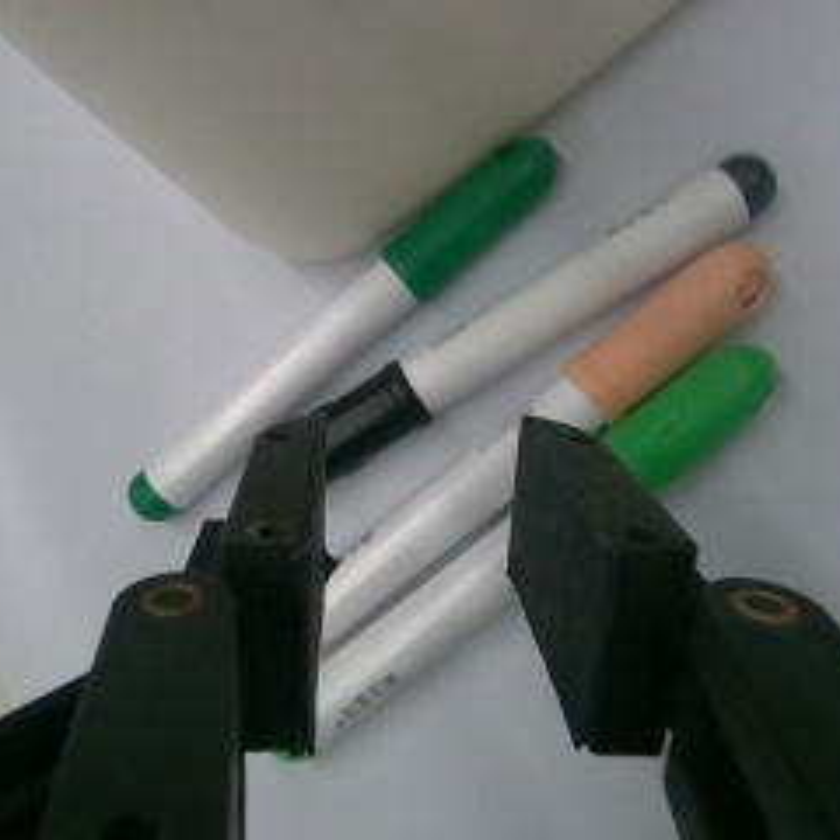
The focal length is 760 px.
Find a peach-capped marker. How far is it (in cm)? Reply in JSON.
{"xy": [715, 292], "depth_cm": 15.7}
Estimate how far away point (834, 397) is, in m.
0.158
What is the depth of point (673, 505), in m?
0.164
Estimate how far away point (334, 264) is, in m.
0.204
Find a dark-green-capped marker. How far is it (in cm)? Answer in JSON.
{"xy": [491, 197], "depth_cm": 17.9}
